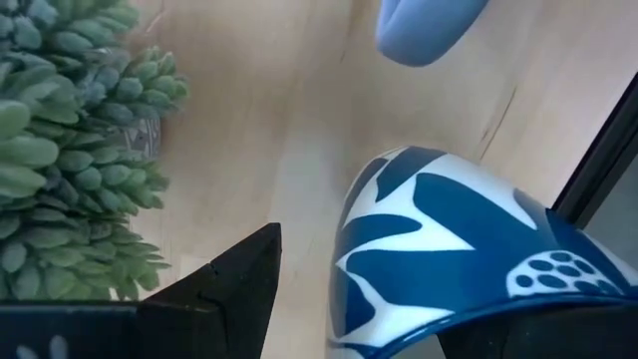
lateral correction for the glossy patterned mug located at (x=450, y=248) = right
